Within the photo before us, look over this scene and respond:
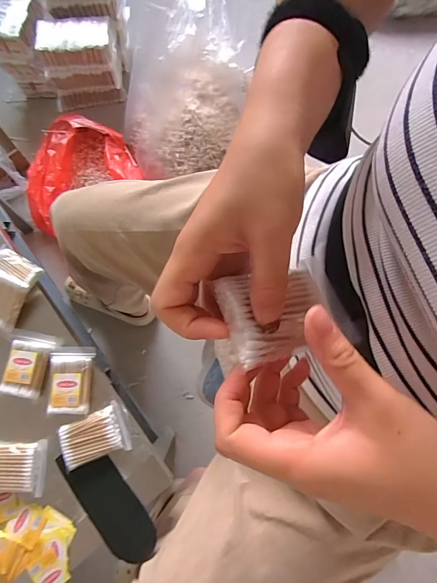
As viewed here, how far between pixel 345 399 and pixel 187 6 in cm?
89.1

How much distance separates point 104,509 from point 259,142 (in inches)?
19.62

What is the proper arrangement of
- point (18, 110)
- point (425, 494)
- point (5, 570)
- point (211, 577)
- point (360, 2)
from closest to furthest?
point (425, 494) → point (360, 2) → point (211, 577) → point (5, 570) → point (18, 110)

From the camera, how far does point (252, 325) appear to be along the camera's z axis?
215 mm

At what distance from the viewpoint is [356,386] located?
18.2 cm

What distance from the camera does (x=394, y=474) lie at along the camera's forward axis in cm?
17.4

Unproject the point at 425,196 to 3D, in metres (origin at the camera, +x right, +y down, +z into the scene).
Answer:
(0.090, -0.043, 0.159)

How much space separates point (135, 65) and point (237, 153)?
887mm

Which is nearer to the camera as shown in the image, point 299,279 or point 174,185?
point 299,279

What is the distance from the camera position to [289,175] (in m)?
0.186

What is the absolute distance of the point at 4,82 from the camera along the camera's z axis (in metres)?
1.074

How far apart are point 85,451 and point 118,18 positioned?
1.146 m

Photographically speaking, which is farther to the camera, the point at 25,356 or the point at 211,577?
the point at 25,356

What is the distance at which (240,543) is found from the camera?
387mm

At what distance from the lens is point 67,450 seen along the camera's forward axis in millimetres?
460

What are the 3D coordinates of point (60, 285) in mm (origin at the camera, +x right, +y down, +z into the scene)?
(-457, -23, 975)

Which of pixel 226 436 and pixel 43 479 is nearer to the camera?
pixel 226 436

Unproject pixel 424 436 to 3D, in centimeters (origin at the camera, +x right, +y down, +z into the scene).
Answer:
(9.6, 6.7, 17.7)

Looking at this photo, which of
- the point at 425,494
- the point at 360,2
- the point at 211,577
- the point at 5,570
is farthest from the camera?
the point at 5,570

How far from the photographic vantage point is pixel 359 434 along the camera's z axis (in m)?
0.184

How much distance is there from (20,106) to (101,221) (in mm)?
939

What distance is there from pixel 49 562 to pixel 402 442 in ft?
1.578

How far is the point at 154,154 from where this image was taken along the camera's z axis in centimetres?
92.5
